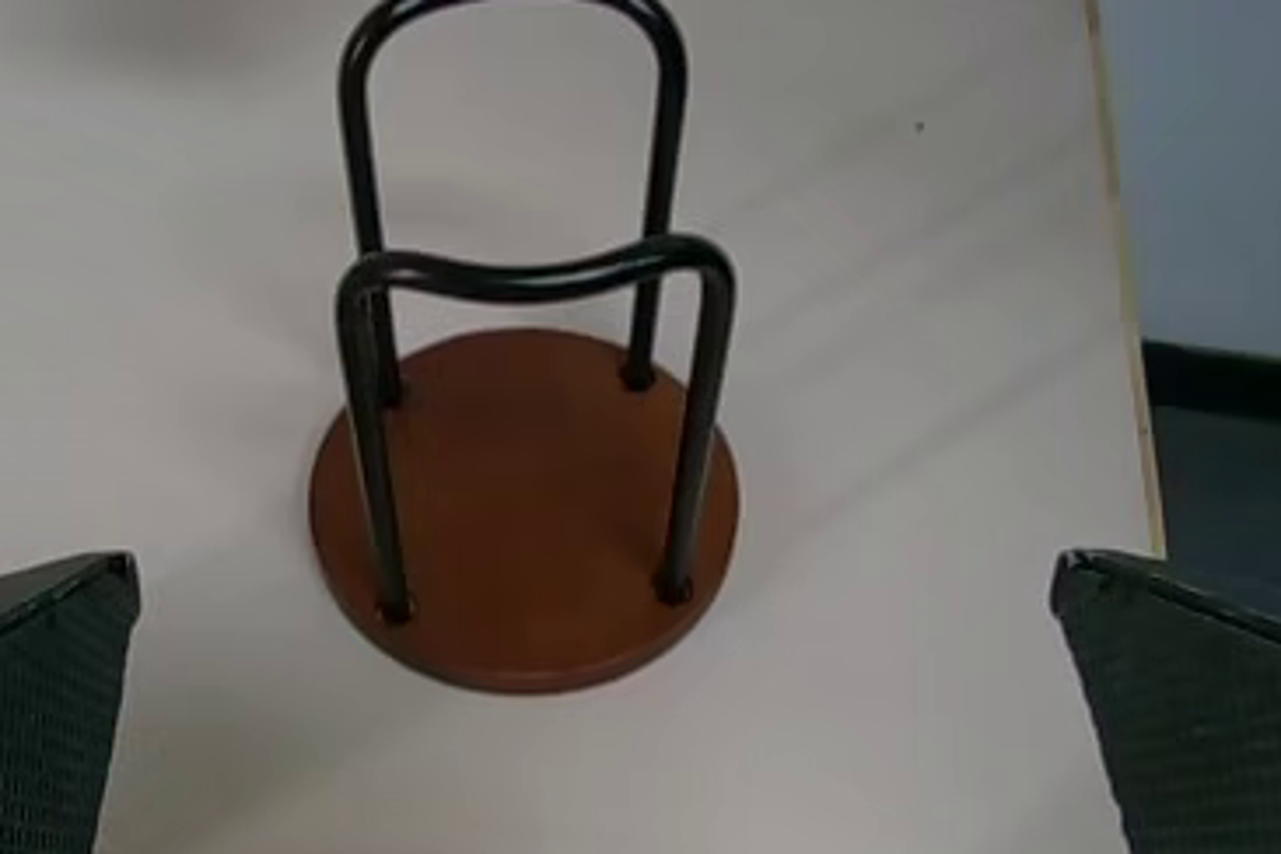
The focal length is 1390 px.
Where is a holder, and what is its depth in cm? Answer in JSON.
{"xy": [491, 481], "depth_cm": 33.6}
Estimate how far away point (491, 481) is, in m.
0.34
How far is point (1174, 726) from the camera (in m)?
0.09
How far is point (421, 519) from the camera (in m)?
0.33
